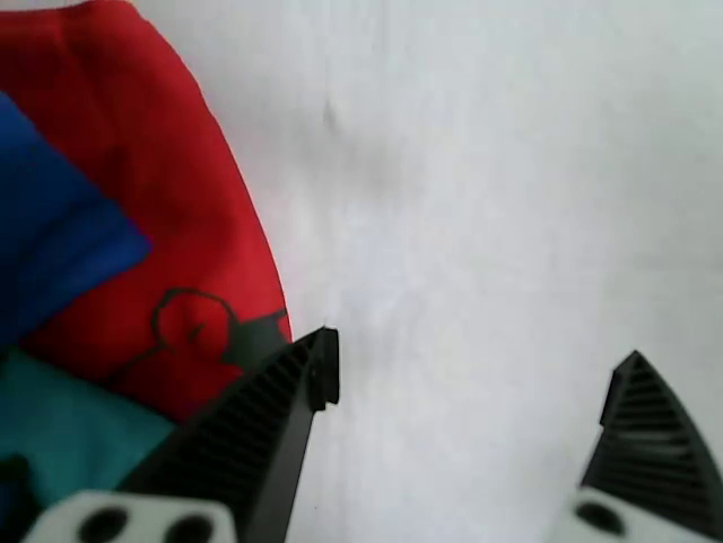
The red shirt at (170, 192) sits 15.6 centimetres from the camera.
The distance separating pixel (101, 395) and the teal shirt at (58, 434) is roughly 1.7 centimetres.
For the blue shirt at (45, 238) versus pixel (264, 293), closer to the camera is the blue shirt at (45, 238).
